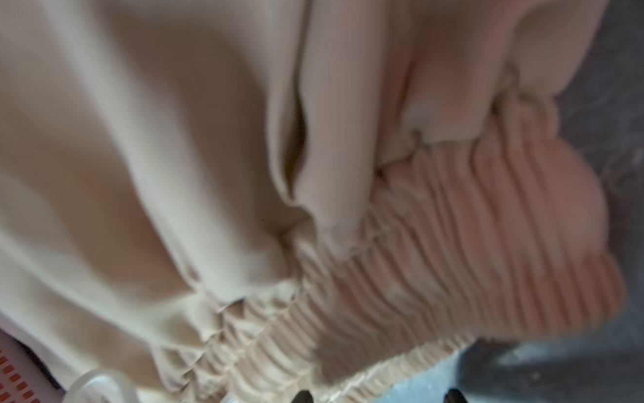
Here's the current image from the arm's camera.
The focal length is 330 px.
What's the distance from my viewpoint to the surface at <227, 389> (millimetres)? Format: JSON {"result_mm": 121}
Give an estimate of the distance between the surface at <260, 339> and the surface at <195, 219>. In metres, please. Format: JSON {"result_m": 0.04}
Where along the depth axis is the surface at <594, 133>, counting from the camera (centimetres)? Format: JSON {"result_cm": 5}
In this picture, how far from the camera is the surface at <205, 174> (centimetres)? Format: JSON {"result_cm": 7}
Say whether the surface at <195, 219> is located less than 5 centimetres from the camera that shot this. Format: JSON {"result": false}
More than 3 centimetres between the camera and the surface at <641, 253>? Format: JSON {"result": true}
